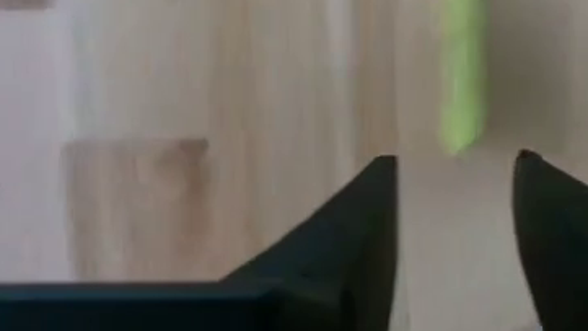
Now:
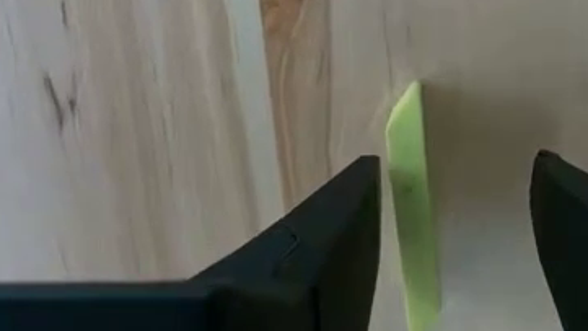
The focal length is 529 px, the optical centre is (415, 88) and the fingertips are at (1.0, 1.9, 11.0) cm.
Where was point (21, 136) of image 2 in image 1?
out of view
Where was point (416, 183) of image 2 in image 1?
[464, 43]
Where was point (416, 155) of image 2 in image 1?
[465, 20]
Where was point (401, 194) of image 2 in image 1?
[452, 50]
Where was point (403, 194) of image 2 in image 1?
[453, 50]
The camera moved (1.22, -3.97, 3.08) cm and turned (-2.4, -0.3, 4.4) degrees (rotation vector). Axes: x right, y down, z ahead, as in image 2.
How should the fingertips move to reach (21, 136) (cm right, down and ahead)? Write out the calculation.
Same point in image 1: out of view, so can't triangulate
Depth by eye ~ 12.4 cm
Right of the camera ~ -9.4 cm
Down from the camera ~ 1.1 cm
Offset = (right, down, depth) - fingertips = (-9.4, 1.1, 12.4) - (1.0, 1.9, 11.0) = (-10.4, -0.8, 1.4) cm
If I closed now, would that point be between the fingertips? no
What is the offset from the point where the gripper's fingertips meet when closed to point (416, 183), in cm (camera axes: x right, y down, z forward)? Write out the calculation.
Same point in image 1: (464, 43)
Lens distortion: small
Corrected for the turn = (464, 43) rotated by (2.4, 0.3, -4.4) degrees = (463, 17)
Disparity in y = 17 - 183 = -166 px
Pixels from centre = 17 - 88 = -71 px
Depth = (focal length * move down - pixels from centre * move ahead) / disparity = (529 * (-3.97) - (-71) * 3.08) / (-166) = (-2100.13 - (-218.68)) / (-166) = -1881.45 / (-166) = 11.3 cm
Right of the camera = (x - centre x) * depth / focal length = (416 - 415) * 11.3 / 529 = 0.0 cm
Down from the camera = (y - centre y) * depth / focal length = (183 - 88) * 11.3 / 529 = 2.0 cm
Offset = (right, down, depth) - fingertips = (0.0, 2.0, 11.3) - (1.0, 1.9, 11.0) = (-1.0, 0.1, 0.3) cm
If I closed now, would that point be between the fingertips? yes
